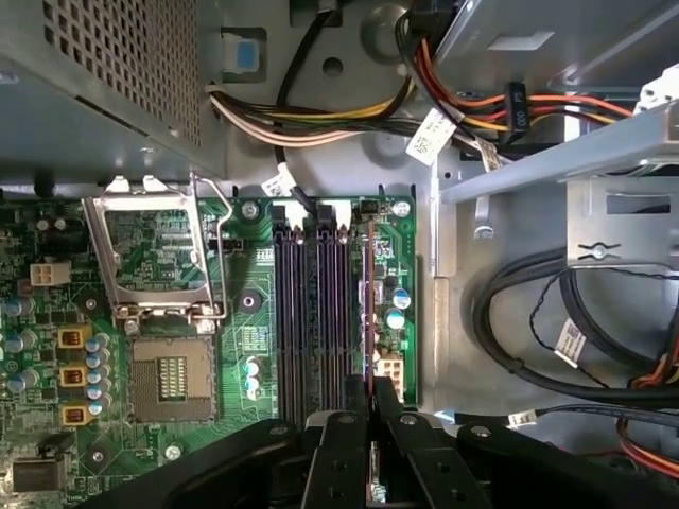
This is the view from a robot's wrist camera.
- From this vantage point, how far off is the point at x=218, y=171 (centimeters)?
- 19.2 centimeters
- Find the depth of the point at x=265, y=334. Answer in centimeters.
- 20.3 centimeters
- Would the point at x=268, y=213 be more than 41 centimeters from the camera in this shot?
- No
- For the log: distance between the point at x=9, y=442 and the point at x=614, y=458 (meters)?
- 0.305 meters
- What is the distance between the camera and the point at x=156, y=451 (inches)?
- 8.0 inches
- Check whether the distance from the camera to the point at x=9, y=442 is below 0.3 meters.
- Yes
